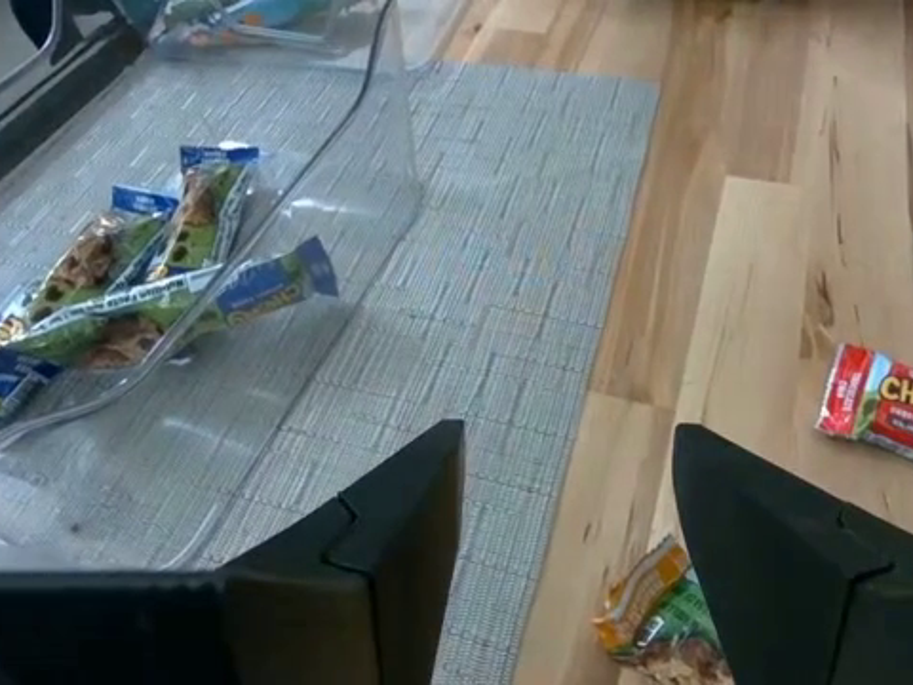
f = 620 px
How far would my fingertips travel in a straight line to get to the bar at (664, 613)? I need it in inches. Format: JSON -> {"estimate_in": 4.4}
